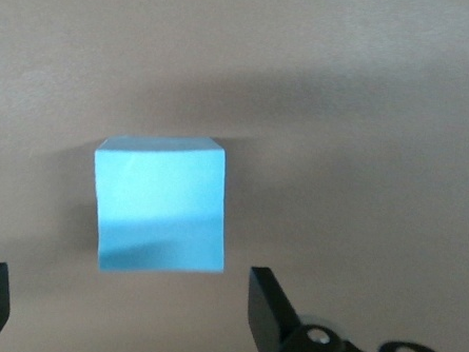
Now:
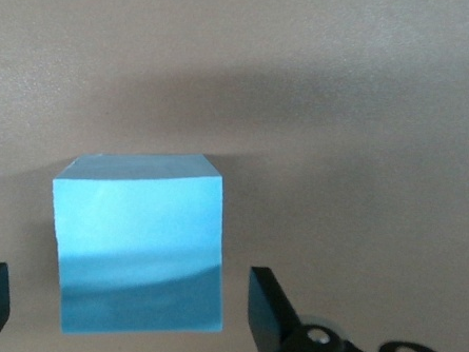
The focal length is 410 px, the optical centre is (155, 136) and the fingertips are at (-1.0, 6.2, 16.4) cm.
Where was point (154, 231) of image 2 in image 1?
[171, 193]
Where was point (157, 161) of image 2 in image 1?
[173, 141]
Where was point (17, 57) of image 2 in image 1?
[59, 56]
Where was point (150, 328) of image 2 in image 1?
[168, 268]
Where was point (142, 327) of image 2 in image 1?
[161, 268]
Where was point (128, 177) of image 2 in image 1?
[152, 149]
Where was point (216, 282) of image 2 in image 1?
[219, 235]
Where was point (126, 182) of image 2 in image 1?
[151, 154]
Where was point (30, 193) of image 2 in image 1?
[67, 167]
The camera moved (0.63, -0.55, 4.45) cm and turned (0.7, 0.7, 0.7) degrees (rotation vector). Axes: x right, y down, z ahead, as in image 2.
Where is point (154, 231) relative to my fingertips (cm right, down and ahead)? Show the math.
Match in image 1: (171, 193)
Lens distortion: small
With the camera's turn undone = (171, 193) rotated by (-0.7, -0.7, -0.7) degrees = (167, 198)
Shift in y = 198 - 231 = -33 px
Pixels from centre = 198 - 136 = 62 px
Depth = (focal length * move down - pixels from centre * move ahead) / shift = (410 * (-0.55) - 62 * 4.45) / (-33) = (-225.5 - 275.9) / (-33) = -501.4 / (-33) = 15.2 cm
Right of the camera = (x - centre x) * depth / focal length = (154 - 155) * 15.2 / 410 = 0.0 cm
Down from the camera = (y - centre y) * depth / focal length = (231 - 136) * 15.2 / 410 = 3.5 cm
Offset = (right, down, depth) - fingertips = (0.0, 3.5, 15.2) - (-1.0, 6.2, 16.4) = (1.0, -2.7, -1.2) cm
Between the fingers? no
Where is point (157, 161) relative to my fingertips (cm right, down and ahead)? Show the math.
Match in image 1: (173, 141)
Lens distortion: small
With the camera's turn undone = (173, 141) rotated by (-0.7, -0.7, -0.7) degrees = (168, 146)
Shift in y = 146 - 161 = -15 px
Pixels from centre = 146 - 136 = 10 px
Depth = (focal length * move down - pixels from centre * move ahead) / shift = (410 * (-0.55) - 10 * 4.45) / (-15) = (-225.5 - 44.5) / (-15) = -270 / (-15) = 18.0 cm
Right of the camera = (x - centre x) * depth / focal length = (157 - 155) * 18.0 / 410 = 0.1 cm
Down from the camera = (y - centre y) * depth / focal length = (161 - 136) * 18.0 / 410 = 1.1 cm
Offset = (right, down, depth) - fingertips = (0.1, 1.1, 18.0) - (-1.0, 6.2, 16.4) = (1.1, -5.1, 1.6) cm
Between the fingers? no
